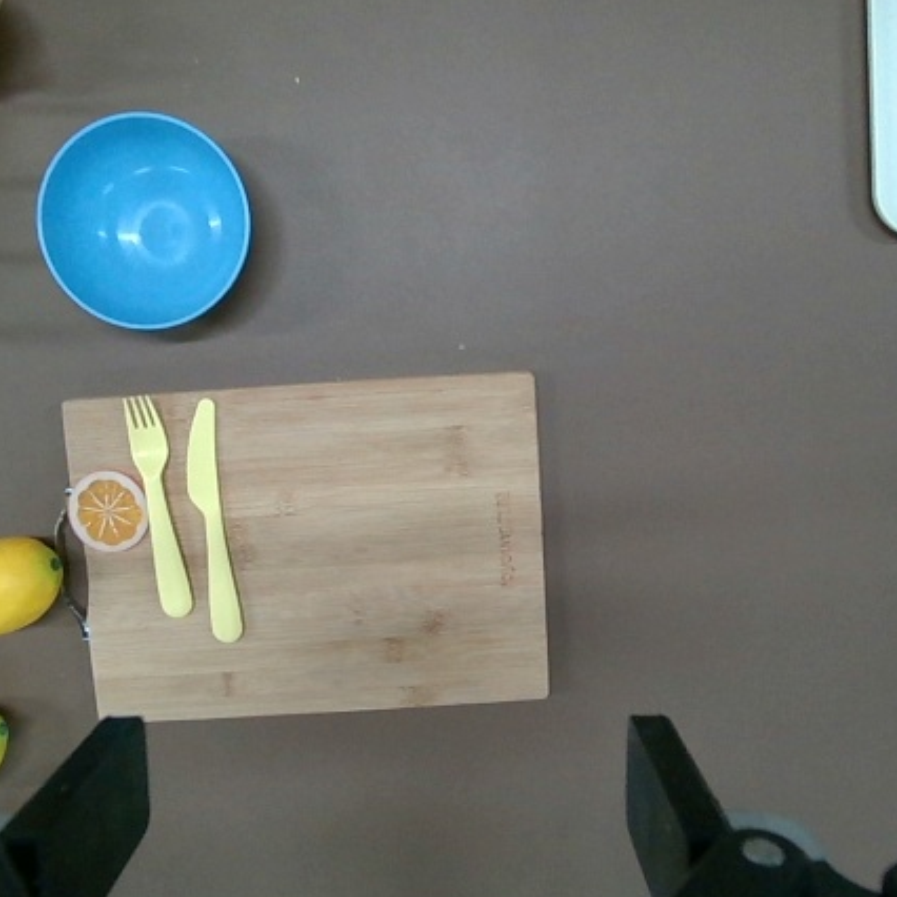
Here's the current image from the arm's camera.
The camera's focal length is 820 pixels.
Query: Any idea how wide the orange-slice disc is?
Result: It's about 6 centimetres across.
Query: Measure the straight-line distance from the yellow plastic knife @ <203, 453> to the orange-slice disc @ <108, 510>.
Result: They're about 8 centimetres apart.
Query: I want to know how far the orange-slice disc is from the camera.
Result: That's 57 centimetres.
